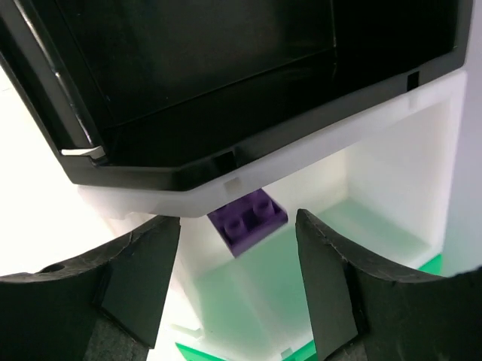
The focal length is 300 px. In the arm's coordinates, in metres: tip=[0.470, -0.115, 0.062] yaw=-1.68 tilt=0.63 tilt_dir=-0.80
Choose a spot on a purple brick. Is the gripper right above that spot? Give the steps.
Purple brick: at (250, 218)
Where the gripper would land: (234, 212)
Error right in the image ≈ 0.008 m
Error up in the image ≈ -0.004 m
Image right, in the arm's axes = (cos(yaw), sin(yaw)) = (cos(-1.68), sin(-1.68)) = (-0.109, -0.994)
Image up, in the arm's axes = (-sin(yaw), cos(yaw)) = (0.994, -0.109)
Move = error right · image right + error up · image up = 0.008 · (-0.109, -0.994) + (-0.004) · (0.994, -0.109) = (-0.005, -0.008) m
Target = tip + move = (0.470, -0.115) + (-0.005, -0.008) = (0.465, -0.123) m
Length of the move = √((-0.005)² + (-0.008)²) = 0.009 m
Lined up (within 0.02 m)? 0.009 < 0.02, so yes
